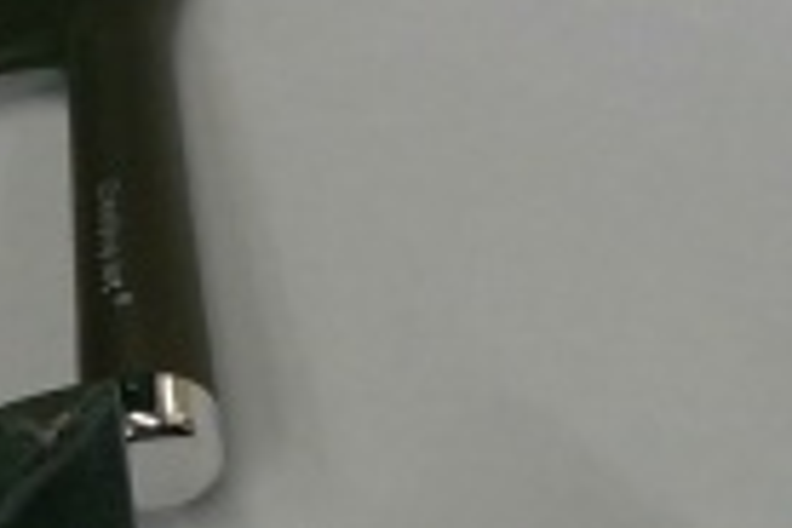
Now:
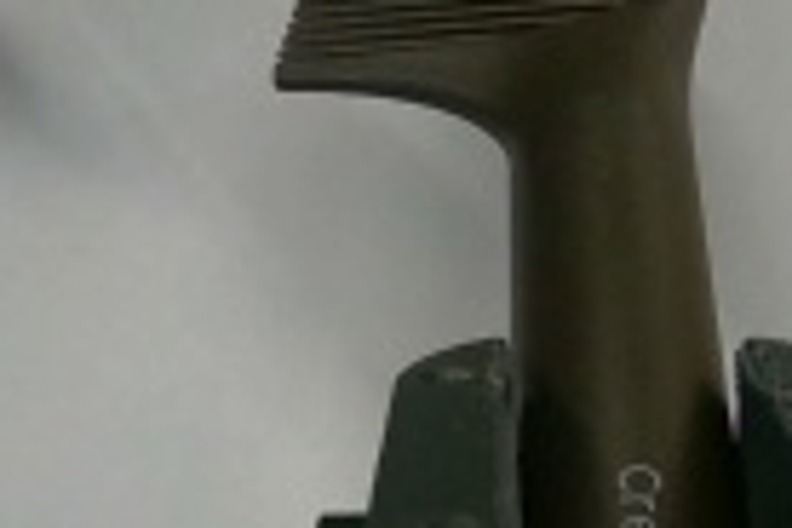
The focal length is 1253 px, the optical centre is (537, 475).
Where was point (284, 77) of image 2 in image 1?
moved
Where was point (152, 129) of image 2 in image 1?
out of view
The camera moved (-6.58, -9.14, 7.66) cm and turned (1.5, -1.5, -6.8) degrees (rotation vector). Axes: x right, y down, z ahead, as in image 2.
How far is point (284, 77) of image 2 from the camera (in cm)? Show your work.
Match in image 1: it moved, so can't triangulate
Estimated depth ≈ 13.2 cm
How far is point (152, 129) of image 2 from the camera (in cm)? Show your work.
Match in image 1: out of view, so can't triangulate
Estimated depth ≈ 22.9 cm
